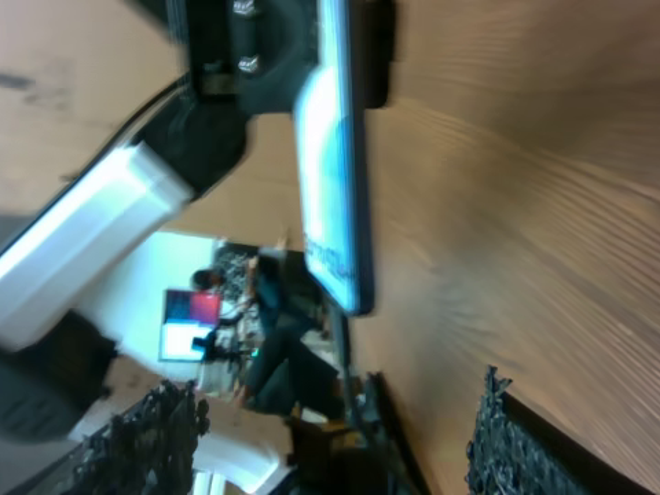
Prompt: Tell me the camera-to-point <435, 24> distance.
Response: 62.5 cm

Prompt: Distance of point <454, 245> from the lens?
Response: 49.5 cm

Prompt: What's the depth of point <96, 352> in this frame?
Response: 37.5 cm

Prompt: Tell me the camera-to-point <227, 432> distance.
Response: 42.1 cm

